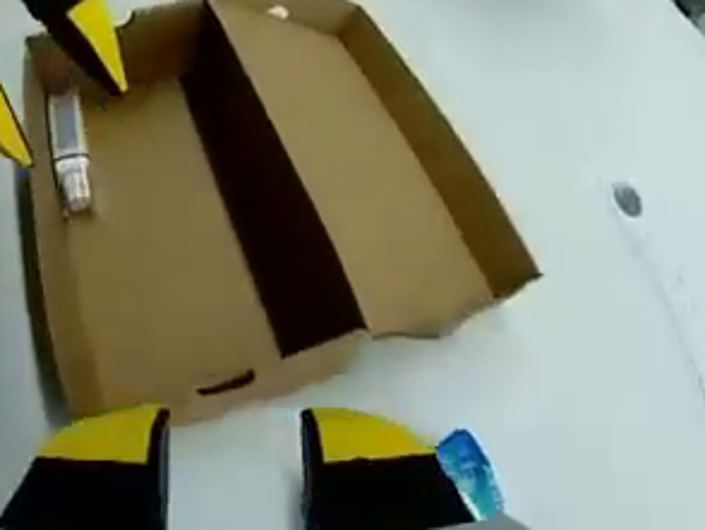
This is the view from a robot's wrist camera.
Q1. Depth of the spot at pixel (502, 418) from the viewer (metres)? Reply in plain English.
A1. I'd say 0.343 m.

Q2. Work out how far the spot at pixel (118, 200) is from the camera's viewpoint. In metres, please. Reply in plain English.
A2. The spot at pixel (118, 200) sits about 0.348 m away.

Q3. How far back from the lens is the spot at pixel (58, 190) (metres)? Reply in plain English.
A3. Looks like 0.326 m.

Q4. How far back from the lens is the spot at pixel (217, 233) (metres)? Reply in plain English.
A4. Close to 0.355 m.

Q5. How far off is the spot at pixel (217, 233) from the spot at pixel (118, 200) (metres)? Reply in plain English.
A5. Around 0.081 m, point to point.

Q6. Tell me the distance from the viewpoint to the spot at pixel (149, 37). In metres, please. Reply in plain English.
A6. It's roughly 0.353 m from the lens.

